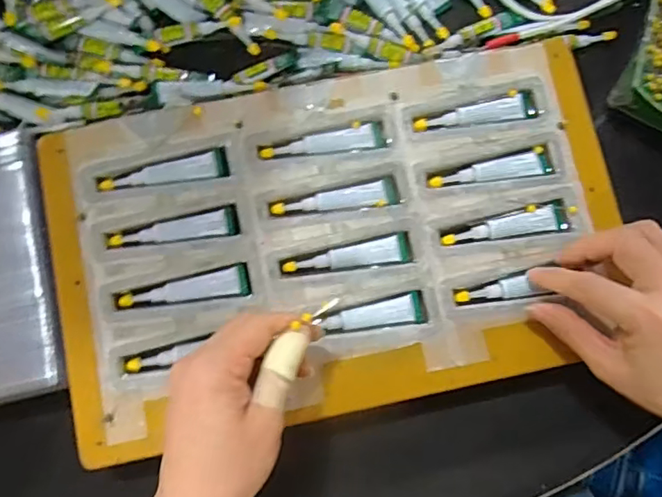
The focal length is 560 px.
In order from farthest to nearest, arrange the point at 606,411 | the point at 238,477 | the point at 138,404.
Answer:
the point at 606,411
the point at 138,404
the point at 238,477

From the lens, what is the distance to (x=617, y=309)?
12.68 inches

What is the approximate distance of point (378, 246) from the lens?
385mm

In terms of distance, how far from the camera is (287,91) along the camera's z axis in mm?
397

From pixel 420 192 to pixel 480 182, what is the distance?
44 millimetres

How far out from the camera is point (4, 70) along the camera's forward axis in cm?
42.2

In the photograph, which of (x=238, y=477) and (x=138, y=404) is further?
(x=138, y=404)

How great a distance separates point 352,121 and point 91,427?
26.8 cm

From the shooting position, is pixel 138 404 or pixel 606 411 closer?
pixel 138 404

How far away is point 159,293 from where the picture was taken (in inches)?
14.77

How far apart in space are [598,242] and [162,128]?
0.296 meters

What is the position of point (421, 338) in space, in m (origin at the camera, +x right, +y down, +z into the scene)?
(0.060, 0.060, 0.372)

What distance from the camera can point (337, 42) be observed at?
0.437 metres

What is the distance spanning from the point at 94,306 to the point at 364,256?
0.184 meters

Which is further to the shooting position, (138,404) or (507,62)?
(507,62)

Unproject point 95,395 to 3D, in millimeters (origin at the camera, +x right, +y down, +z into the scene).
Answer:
(-152, 95, 360)

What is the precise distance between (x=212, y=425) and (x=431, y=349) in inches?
6.33

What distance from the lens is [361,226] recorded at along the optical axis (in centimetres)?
38.3

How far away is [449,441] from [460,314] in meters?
0.092

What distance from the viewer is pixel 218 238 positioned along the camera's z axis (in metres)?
0.383

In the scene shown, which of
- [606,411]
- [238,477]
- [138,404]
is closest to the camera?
[238,477]

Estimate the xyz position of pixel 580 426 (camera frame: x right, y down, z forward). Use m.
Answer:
(0.181, 0.129, 0.406)

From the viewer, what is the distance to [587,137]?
401mm
